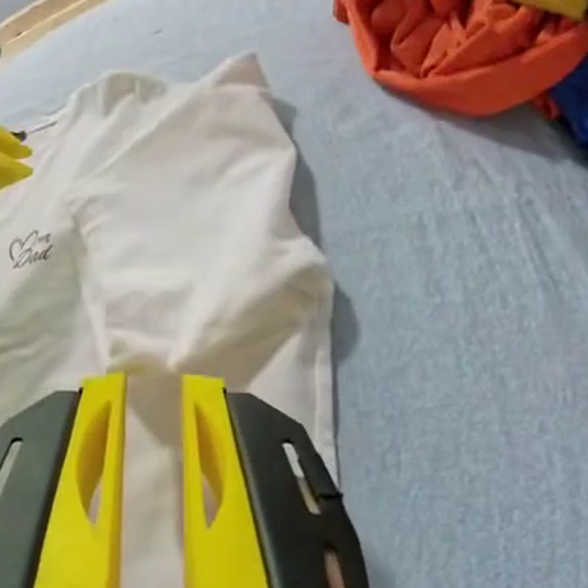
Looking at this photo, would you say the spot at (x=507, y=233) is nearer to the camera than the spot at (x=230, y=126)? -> yep
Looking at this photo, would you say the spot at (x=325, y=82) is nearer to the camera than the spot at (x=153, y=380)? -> nope
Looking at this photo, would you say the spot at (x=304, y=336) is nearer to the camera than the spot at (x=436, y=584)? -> nope
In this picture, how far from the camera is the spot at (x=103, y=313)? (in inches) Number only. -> 10.6
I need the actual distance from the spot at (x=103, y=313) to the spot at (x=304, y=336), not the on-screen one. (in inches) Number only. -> 5.5
